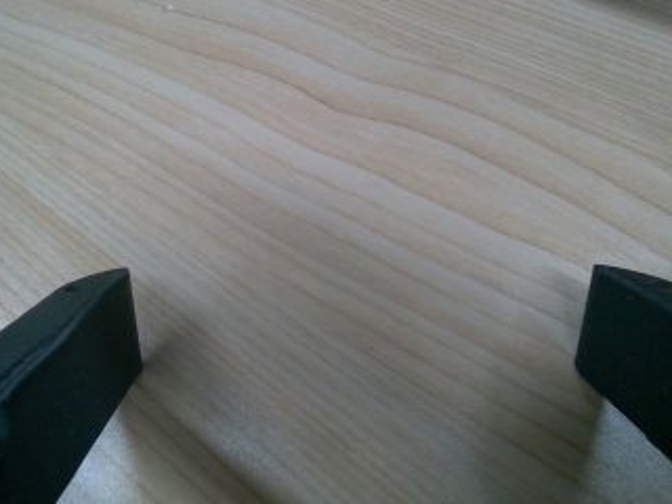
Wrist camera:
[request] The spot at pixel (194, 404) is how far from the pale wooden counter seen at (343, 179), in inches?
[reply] Approximately 2.8 inches
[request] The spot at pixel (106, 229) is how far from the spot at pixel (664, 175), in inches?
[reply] Approximately 6.2 inches
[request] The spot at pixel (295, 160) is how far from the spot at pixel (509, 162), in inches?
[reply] Approximately 2.5 inches
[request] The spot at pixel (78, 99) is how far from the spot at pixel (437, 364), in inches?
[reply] Approximately 5.2 inches
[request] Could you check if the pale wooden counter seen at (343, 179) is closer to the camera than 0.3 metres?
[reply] Yes
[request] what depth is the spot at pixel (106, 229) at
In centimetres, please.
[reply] Approximately 12.0 centimetres
